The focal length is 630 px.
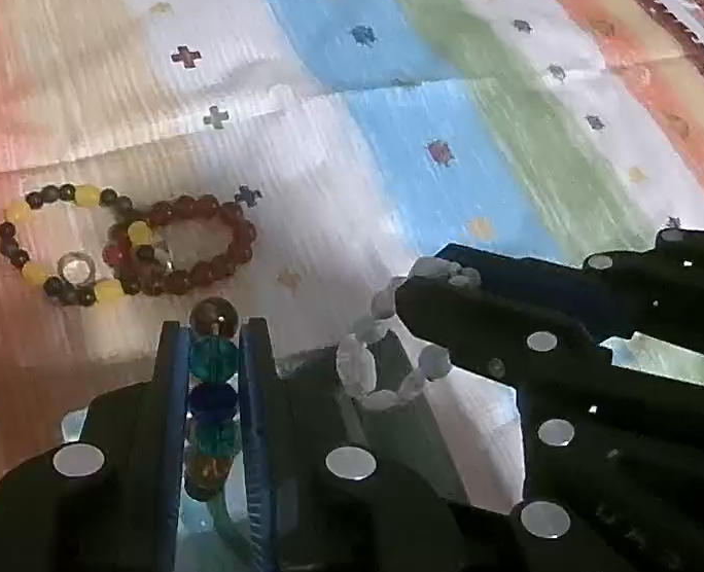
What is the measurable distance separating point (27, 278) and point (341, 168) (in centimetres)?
19.5

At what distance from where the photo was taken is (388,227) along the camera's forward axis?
1.222 feet

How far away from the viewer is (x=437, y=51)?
0.473 metres

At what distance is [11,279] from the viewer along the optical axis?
279 millimetres

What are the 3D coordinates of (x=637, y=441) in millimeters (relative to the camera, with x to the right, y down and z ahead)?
(53, 29, 106)

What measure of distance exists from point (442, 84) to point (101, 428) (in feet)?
1.360

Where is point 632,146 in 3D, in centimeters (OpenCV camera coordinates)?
(25.2, -11.1, 51.1)

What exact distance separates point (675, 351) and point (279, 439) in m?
0.399

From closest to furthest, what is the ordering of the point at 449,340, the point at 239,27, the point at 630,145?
1. the point at 449,340
2. the point at 239,27
3. the point at 630,145

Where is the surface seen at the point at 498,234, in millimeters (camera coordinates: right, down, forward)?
(96, -31, 404)

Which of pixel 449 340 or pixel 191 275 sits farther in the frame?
pixel 191 275

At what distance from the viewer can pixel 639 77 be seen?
580mm

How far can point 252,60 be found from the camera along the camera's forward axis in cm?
40.4

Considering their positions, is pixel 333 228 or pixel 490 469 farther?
pixel 333 228

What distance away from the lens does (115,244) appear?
0.312m

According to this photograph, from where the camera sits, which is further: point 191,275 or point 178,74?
point 178,74

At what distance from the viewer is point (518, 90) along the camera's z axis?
489 millimetres

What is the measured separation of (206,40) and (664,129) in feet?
1.421

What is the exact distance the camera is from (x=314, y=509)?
7.8 cm

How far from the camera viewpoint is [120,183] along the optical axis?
1.078 feet

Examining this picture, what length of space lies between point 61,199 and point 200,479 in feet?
0.789

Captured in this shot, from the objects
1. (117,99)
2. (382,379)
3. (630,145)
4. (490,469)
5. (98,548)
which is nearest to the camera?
(98,548)

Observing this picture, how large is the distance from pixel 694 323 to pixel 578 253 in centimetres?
28.9
